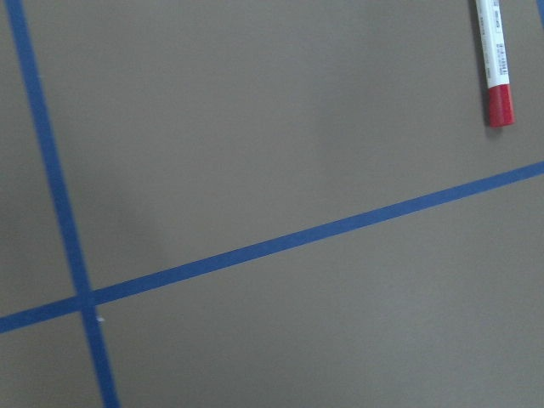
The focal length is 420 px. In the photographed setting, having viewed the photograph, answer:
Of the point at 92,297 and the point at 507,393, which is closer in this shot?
the point at 92,297

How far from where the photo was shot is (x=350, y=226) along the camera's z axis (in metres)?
0.315

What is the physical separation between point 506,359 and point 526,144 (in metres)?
0.176

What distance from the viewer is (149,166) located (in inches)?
11.41

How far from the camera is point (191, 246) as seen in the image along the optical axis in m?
0.294

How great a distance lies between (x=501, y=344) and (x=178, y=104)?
31.1cm

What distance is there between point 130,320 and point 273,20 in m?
0.238

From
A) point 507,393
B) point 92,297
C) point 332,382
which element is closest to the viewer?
point 92,297

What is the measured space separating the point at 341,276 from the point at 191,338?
0.116 meters

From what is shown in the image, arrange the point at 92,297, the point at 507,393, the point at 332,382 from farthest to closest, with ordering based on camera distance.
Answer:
the point at 507,393
the point at 332,382
the point at 92,297

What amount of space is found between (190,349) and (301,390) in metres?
0.086

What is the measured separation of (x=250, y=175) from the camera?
302 mm

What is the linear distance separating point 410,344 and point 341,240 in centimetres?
9.8

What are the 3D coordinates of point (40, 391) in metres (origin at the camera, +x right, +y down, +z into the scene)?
(-0.177, 0.125, 0.274)

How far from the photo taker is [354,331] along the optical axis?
1.027ft

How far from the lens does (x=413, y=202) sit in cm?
32.5

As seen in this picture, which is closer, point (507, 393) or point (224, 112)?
point (224, 112)

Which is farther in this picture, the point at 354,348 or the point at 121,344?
the point at 354,348

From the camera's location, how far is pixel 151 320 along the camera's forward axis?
11.32 inches

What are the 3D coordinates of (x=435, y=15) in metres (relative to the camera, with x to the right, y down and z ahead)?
(0.103, -0.151, 0.333)

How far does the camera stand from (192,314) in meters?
0.292

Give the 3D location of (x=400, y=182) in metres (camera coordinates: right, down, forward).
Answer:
(0.073, -0.017, 0.322)

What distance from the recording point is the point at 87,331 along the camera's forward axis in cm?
28.0
